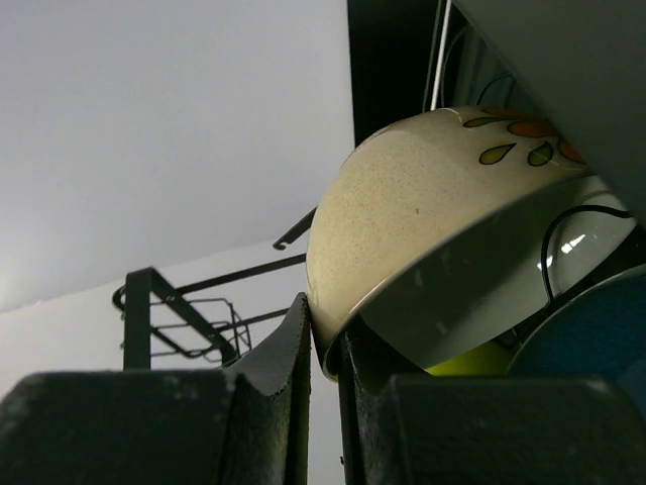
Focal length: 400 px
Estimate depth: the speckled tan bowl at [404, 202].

around 107 mm

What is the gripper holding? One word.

Bowl

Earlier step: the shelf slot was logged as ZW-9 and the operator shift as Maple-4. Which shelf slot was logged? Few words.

Slot ZW-9

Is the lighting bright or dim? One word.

Dim

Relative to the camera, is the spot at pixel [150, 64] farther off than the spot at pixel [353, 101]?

yes

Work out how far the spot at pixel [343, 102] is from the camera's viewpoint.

around 663 mm

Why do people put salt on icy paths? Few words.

To melt the ice

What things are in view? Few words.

Bowl, black metal rack, cables, blue object, gripper fingers

